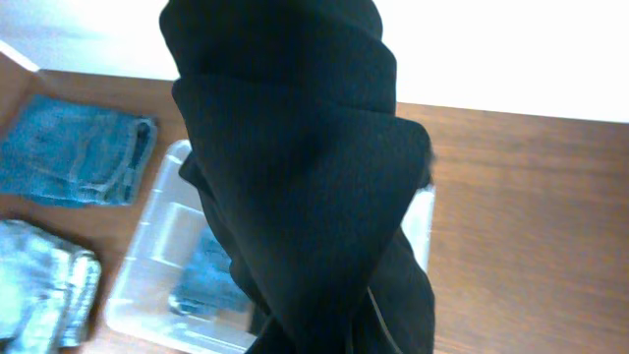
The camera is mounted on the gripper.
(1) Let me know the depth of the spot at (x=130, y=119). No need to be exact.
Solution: 25 inches
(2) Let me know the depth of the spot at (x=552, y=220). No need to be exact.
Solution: 19 inches
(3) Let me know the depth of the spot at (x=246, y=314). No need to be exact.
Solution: 19 inches
